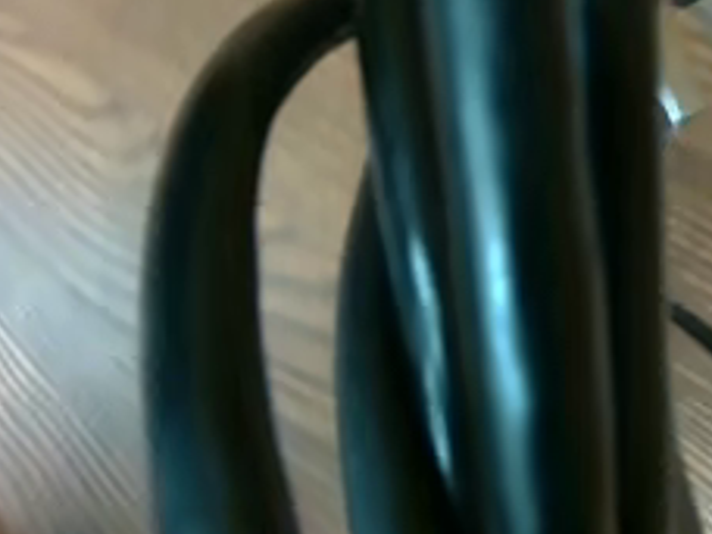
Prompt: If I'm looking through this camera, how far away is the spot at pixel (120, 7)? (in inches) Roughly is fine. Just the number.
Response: 19

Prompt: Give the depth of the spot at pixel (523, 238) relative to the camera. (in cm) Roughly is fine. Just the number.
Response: 6

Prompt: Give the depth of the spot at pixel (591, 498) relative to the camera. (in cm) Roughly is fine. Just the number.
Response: 7

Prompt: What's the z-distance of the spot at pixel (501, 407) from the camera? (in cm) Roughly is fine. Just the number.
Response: 7

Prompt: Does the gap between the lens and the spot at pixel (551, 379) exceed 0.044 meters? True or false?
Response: true

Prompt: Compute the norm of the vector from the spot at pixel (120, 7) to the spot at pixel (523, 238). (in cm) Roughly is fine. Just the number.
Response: 45

